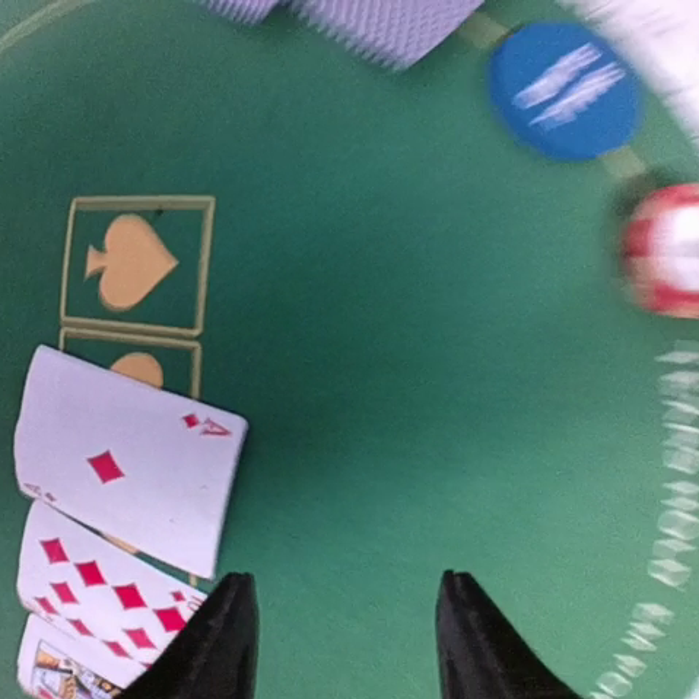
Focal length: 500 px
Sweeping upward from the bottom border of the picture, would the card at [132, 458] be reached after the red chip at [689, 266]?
No.
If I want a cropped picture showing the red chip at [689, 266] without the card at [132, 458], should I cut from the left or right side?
Left.
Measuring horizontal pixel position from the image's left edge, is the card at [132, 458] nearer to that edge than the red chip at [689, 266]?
Yes.
